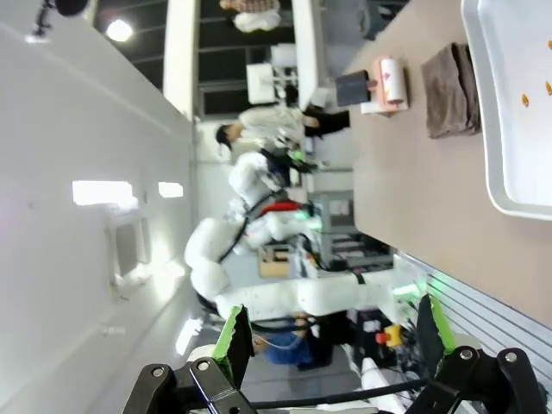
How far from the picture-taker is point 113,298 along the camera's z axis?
102.62 inches

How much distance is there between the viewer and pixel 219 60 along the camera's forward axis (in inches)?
231.36

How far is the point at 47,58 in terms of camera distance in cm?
159.4

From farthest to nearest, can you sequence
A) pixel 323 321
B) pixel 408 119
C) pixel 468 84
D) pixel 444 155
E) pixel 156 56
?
1. pixel 156 56
2. pixel 323 321
3. pixel 408 119
4. pixel 444 155
5. pixel 468 84

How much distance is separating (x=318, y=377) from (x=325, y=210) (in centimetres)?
306.7

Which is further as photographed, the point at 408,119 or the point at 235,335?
the point at 408,119

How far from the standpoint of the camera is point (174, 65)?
556.3 centimetres

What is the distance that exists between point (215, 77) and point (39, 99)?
192.07 inches

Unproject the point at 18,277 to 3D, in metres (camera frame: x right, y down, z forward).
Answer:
(-1.465, 0.353, 1.381)

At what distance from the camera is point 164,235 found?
4.26 meters

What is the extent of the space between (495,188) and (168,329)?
4.25m

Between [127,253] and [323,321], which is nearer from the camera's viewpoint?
[323,321]

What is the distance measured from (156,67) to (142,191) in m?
3.26

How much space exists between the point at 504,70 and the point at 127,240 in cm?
331.0

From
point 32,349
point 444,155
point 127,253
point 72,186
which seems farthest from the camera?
point 127,253

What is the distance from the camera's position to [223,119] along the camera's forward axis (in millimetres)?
6209

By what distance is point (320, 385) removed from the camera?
416.7cm

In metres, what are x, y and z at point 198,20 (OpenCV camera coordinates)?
(-1.514, -4.104, 5.594)

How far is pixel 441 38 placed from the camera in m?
0.46

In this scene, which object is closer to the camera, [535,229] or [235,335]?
[235,335]

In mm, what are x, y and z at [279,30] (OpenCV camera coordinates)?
(159, -3745, 5601)

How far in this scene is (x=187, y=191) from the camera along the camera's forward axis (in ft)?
18.91

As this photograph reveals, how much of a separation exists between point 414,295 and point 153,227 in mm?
3563
